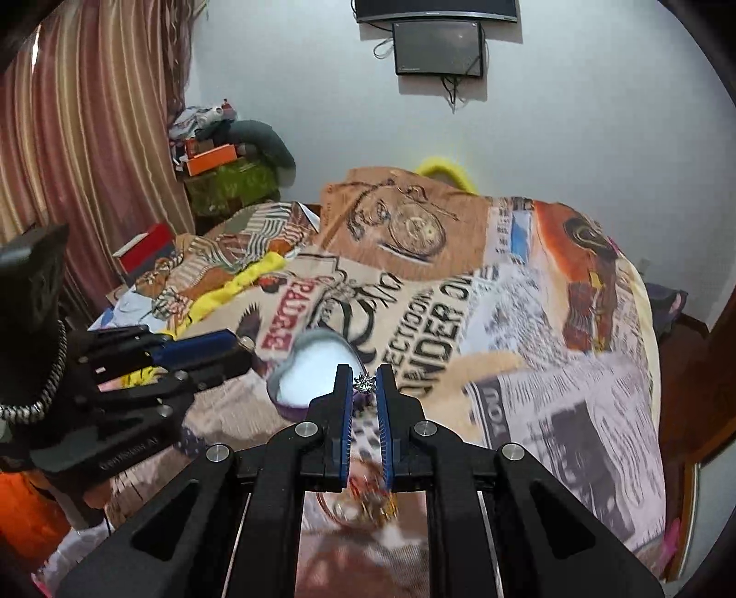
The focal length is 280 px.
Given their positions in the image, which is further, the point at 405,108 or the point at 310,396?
the point at 405,108

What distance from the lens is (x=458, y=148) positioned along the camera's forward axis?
1145 millimetres

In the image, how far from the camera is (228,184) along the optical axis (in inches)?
53.59

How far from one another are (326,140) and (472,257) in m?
1.253

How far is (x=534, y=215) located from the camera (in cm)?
60.4

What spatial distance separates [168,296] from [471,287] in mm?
805

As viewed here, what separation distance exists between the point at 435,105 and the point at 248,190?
1131 mm

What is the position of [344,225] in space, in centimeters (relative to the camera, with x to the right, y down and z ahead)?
(-3.0, -16.6, 58.3)

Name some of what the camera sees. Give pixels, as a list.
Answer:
- sparkling stone [365, 383]

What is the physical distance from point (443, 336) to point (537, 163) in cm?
121.0

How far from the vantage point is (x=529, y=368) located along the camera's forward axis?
251 mm

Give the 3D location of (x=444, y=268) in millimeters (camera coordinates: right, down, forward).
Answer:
(171, -70, 544)

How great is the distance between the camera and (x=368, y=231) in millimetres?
572

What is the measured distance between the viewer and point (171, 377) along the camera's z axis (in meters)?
0.122

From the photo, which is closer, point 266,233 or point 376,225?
point 376,225

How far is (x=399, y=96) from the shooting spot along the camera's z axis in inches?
42.93

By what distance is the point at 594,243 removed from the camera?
18.33 inches

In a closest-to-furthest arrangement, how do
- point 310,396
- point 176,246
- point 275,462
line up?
point 275,462 < point 310,396 < point 176,246
